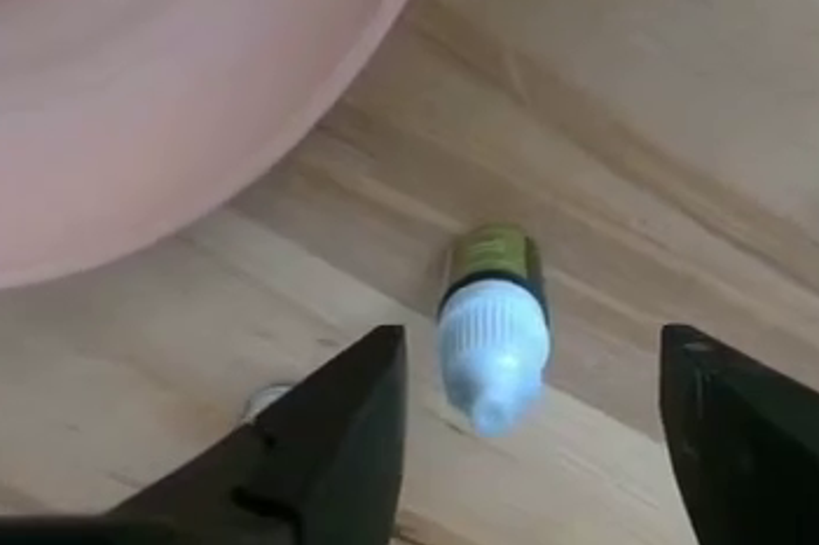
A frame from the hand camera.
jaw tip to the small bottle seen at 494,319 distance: 8 mm
